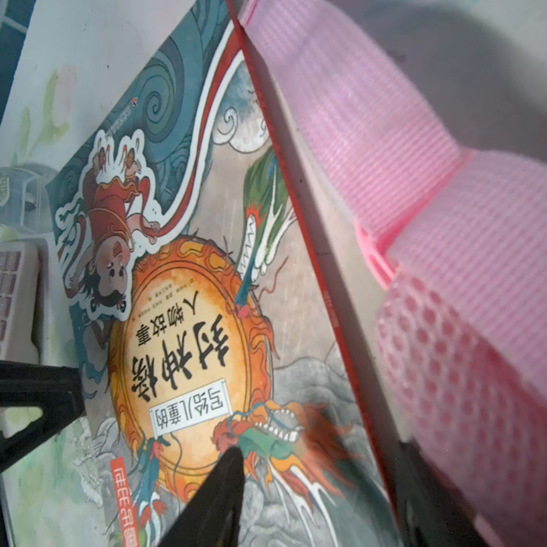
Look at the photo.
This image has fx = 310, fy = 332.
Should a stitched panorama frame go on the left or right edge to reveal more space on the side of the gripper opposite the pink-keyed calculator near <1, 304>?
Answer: right
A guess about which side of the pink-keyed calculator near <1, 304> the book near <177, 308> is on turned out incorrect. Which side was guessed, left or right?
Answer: left
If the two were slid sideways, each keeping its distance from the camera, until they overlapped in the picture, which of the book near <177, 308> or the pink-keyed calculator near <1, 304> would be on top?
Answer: the book
